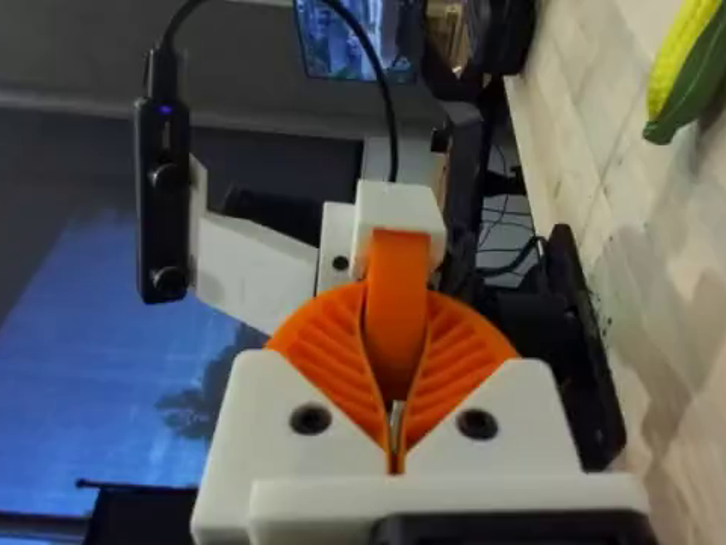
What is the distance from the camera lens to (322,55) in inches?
60.07

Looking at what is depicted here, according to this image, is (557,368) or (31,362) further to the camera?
(31,362)

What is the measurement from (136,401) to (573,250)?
2082 mm

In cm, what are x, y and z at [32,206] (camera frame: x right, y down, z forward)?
(-156.2, -31.2, 264.8)

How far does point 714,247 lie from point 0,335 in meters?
2.639

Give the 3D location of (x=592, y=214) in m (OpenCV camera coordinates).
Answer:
(0.178, -0.045, 0.425)

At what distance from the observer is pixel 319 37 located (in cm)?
145.8

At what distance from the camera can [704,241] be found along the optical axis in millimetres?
283

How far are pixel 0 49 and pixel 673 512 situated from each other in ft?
11.049

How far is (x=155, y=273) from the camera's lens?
0.338 m

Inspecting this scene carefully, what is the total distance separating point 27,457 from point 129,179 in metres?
1.327

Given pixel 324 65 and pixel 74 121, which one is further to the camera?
pixel 74 121

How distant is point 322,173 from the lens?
9.379 feet

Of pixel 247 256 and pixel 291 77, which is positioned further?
pixel 291 77

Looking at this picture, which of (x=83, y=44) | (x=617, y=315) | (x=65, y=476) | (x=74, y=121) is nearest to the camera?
(x=617, y=315)

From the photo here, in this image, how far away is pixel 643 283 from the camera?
1.111 feet

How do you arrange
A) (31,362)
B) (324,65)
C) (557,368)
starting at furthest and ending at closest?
(31,362) → (324,65) → (557,368)

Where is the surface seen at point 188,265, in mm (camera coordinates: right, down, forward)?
(-106, -4, 340)

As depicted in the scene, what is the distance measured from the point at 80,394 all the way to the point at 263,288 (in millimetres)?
2170

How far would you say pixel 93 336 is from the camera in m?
2.298

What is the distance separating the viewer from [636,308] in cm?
34.7

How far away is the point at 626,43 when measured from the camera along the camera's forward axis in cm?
39.0

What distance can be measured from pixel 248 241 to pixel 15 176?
2961mm
